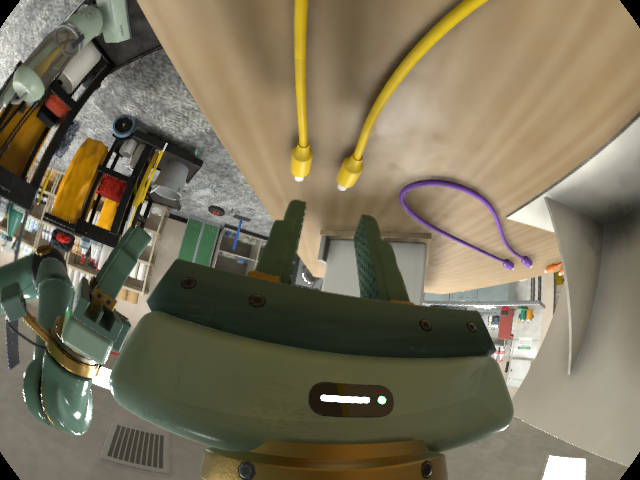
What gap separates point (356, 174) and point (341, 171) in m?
0.013

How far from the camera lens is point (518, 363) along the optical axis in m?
2.323

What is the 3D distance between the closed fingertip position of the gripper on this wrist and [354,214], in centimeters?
13.8

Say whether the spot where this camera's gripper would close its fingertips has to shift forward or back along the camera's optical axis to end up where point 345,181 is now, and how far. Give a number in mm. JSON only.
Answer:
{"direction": "forward", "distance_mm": 30}

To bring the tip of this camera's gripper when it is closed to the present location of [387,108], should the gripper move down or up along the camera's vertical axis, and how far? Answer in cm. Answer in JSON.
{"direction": "up", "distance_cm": 6.5}

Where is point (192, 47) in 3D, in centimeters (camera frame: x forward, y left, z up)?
(8.3, 7.1, 10.7)

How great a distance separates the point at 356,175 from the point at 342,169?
0.039 ft

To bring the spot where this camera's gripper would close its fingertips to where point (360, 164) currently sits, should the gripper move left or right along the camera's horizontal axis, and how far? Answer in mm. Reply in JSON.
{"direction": "right", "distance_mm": 23}

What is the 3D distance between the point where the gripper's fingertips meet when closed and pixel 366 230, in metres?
0.030

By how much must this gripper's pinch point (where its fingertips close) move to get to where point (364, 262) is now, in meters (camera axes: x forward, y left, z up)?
(-0.032, -0.016, -0.025)

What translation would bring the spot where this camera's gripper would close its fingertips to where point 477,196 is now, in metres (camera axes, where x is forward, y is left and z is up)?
(0.019, -0.134, 0.026)

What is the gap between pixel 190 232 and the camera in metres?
3.537

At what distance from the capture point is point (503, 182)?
14.8 cm

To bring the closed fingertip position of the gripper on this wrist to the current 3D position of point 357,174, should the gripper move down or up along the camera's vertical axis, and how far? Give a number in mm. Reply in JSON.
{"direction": "up", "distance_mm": 37}

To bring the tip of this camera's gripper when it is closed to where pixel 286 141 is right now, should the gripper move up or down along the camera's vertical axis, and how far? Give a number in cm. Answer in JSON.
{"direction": "up", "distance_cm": 6.3}

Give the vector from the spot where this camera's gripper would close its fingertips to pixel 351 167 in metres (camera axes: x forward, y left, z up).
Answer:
(0.014, -0.016, 0.041)

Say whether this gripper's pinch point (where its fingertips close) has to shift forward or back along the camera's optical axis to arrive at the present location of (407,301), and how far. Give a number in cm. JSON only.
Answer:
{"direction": "back", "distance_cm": 6.4}

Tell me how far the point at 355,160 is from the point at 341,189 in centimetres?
4.8

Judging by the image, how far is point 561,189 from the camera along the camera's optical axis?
11.8 centimetres

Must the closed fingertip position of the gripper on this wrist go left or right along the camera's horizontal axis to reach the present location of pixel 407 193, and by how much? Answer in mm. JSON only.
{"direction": "right", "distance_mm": 77}
